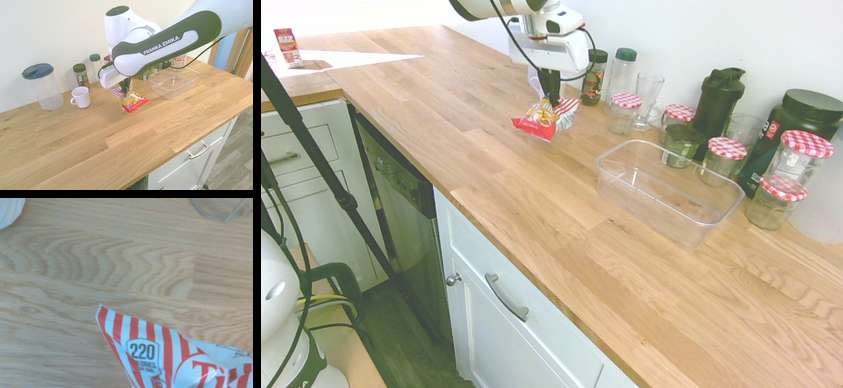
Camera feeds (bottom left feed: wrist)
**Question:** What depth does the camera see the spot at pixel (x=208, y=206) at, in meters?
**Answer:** 0.286 m

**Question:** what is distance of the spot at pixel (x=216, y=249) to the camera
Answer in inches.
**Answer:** 11.4 in

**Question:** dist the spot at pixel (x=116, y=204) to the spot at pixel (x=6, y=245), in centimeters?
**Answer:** 10.7 cm

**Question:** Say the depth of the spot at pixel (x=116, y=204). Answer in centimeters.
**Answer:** 28.6 cm

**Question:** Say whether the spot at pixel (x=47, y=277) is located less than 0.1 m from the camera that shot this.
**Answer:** no

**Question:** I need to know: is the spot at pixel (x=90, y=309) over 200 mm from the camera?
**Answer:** yes

